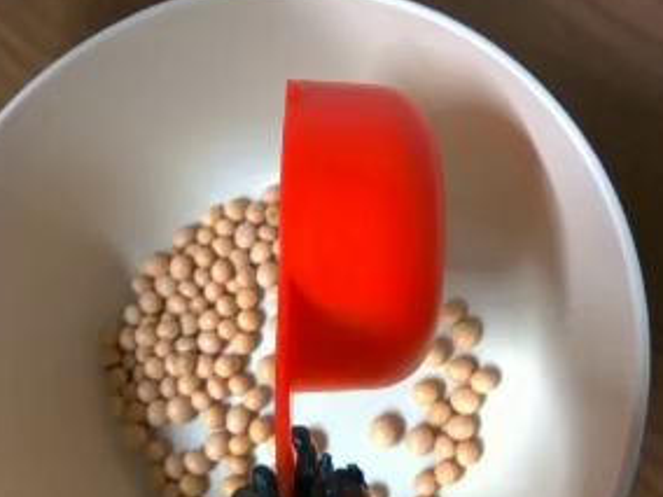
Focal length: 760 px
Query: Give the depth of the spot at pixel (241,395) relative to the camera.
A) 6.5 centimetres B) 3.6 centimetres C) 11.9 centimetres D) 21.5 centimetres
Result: D)
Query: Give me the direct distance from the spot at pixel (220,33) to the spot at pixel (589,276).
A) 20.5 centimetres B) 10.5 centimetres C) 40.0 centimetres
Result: B)
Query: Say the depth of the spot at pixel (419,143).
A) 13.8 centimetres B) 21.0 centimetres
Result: A)
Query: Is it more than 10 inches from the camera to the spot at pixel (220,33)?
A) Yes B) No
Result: B)
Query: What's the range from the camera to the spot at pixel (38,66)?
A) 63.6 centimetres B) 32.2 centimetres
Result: B)
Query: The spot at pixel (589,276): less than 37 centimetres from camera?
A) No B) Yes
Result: B)
